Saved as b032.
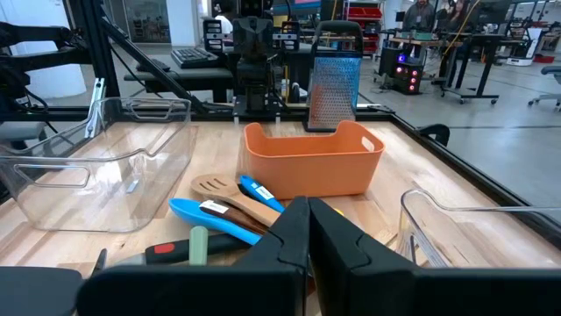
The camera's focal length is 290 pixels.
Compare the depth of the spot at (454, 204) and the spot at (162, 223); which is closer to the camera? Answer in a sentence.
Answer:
The spot at (162, 223) sits closer.
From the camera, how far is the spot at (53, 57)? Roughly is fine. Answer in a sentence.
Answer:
The depth is 778 millimetres.
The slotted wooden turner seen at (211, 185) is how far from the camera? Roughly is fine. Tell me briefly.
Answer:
Looks like 426 millimetres.
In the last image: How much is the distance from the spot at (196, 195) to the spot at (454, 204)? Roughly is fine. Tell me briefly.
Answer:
Roughly 390 millimetres in a straight line.
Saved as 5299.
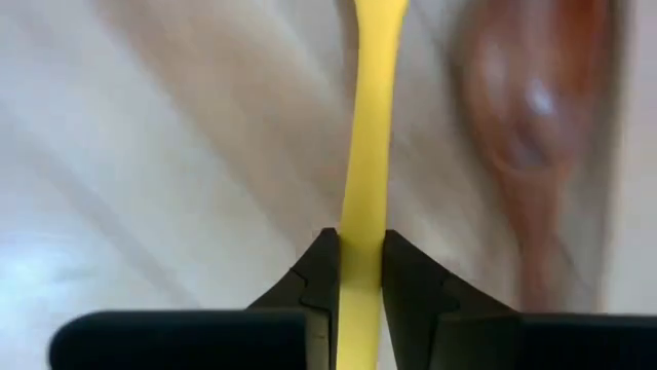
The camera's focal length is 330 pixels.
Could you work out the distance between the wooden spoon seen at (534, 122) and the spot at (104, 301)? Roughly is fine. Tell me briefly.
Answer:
Close to 158 millimetres.
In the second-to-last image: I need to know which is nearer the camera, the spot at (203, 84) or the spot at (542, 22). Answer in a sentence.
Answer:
The spot at (203, 84) is closer to the camera.
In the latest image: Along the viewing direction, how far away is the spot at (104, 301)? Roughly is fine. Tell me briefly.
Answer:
Somewhere near 123 millimetres.
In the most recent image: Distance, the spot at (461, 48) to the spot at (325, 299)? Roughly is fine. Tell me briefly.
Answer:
Close to 86 millimetres.
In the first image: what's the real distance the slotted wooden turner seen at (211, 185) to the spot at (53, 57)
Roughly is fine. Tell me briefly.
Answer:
~704 millimetres
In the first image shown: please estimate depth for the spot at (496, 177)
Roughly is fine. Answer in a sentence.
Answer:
The depth is 2235 millimetres.
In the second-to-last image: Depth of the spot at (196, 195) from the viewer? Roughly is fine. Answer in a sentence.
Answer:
I'd say 432 millimetres.
